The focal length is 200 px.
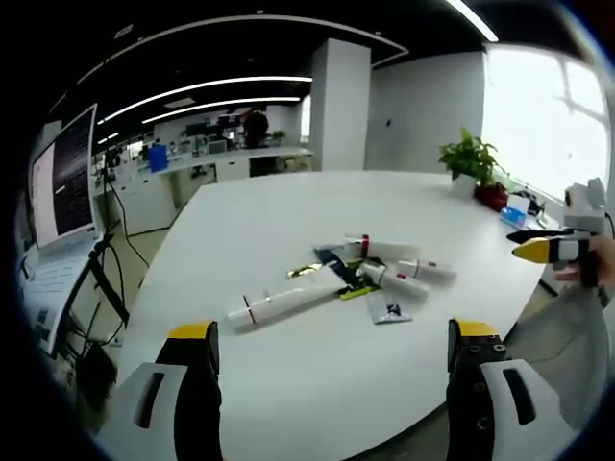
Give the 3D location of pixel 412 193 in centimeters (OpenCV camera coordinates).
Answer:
(38.8, -19.9, 86.3)

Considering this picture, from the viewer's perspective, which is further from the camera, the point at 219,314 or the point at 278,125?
the point at 278,125

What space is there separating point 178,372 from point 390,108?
3697 mm

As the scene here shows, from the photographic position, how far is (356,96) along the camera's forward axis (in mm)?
2392

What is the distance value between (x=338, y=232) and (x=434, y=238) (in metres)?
0.26

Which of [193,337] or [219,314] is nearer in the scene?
[193,337]

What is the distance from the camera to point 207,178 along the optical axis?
3675 millimetres

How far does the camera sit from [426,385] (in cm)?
17.2

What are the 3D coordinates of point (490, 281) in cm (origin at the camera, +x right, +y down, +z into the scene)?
(35.1, 9.7, 32.9)

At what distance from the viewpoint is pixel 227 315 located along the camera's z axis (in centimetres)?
26.0

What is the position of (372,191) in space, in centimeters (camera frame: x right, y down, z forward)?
(18.8, -19.3, 83.9)

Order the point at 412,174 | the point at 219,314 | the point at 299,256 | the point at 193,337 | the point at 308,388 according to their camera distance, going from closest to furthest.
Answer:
the point at 193,337, the point at 308,388, the point at 219,314, the point at 299,256, the point at 412,174

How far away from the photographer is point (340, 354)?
0.725ft

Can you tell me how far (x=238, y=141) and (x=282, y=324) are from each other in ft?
16.08

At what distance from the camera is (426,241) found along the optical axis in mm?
475

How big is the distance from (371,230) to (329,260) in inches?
7.03

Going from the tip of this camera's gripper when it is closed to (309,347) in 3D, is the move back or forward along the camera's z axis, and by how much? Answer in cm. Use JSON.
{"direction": "forward", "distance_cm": 10.5}

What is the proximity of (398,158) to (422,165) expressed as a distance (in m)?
0.48

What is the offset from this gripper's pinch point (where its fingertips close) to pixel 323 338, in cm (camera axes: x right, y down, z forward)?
(-0.4, 8.2, 11.8)

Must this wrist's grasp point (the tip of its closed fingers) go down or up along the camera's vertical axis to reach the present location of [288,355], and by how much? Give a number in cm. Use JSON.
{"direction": "down", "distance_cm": 9.5}

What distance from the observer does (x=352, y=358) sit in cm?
21.6

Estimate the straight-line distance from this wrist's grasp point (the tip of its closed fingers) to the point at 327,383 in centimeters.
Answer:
12.9

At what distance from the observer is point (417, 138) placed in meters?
2.52

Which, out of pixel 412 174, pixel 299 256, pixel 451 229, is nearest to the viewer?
pixel 299 256

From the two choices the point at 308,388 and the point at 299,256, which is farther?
the point at 299,256

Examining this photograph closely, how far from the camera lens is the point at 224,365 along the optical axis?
188 millimetres

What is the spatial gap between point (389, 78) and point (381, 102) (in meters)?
0.50
